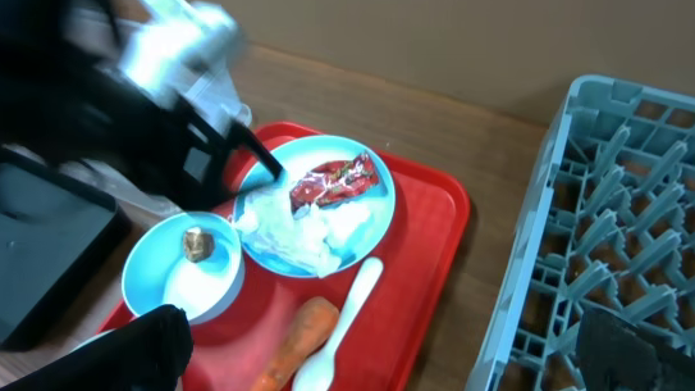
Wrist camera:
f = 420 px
Q: Determine which is closer to the fingertips between the red tray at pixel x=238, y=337 and the pale blue bowl at pixel x=306, y=151.
A: red tray
Q: The carrot: still ahead of the fingertips after they advance 40 centimetres in the direction they face? Answer yes or no.
A: No
Q: how far is the carrot off the gripper line vertically in the hand cam
(Unit: cm) A rough figure will do.
A: 21 down
Q: distance from camera to the red wrapper (cm)? A rough figure will do. Just the number.
A: 50
Q: How far to the left or right of where the gripper is pointing is the red wrapper (cm)? A rough figure will do.
A: 5 left
Q: In image terms, is the carrot left of the end effector? Answer yes or no.
A: Yes
